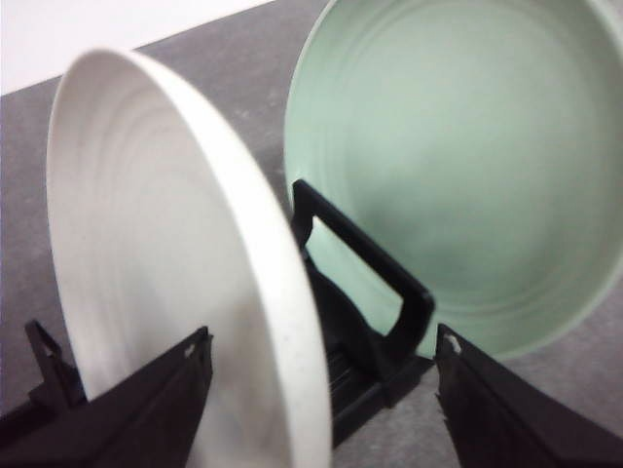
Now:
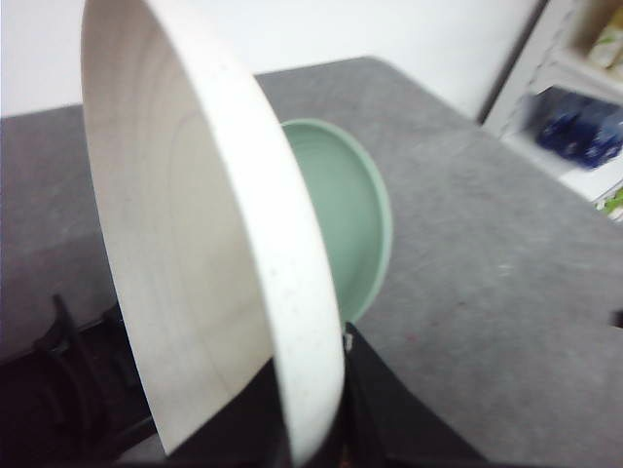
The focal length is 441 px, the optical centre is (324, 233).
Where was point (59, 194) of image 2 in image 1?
hidden
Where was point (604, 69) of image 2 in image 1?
out of view
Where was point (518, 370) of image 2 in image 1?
out of view
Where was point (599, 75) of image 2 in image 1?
out of view
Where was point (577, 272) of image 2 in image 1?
out of view
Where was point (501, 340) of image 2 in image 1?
out of view
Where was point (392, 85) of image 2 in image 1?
out of view
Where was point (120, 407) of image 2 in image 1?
out of view
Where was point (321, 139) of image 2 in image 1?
out of view
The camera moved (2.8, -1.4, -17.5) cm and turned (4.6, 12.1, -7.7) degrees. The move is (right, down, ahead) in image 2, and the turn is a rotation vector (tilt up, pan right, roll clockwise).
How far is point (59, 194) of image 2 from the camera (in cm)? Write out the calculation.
Same point in image 1: hidden, so can't triangulate
Depth by eye: about 50.5 cm
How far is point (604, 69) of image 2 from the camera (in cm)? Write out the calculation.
Same point in image 1: out of view, so can't triangulate
Depth by eye: about 128.7 cm
